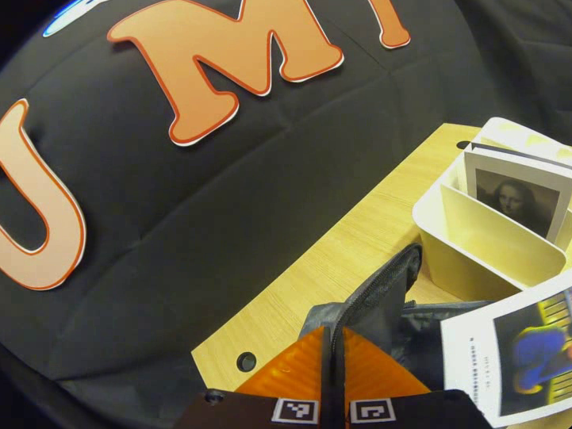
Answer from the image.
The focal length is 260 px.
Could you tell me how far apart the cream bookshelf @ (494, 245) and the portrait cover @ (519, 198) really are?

About 10.7 cm

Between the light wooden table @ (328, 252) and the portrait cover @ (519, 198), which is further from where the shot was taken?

The light wooden table

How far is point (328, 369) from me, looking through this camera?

About 8.6 cm

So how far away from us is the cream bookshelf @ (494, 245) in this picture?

About 30.0 cm

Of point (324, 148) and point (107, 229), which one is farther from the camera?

Point (324, 148)

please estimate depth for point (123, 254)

About 36.4 cm

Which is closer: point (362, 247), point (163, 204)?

Point (163, 204)

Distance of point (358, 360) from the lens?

About 9.1 cm

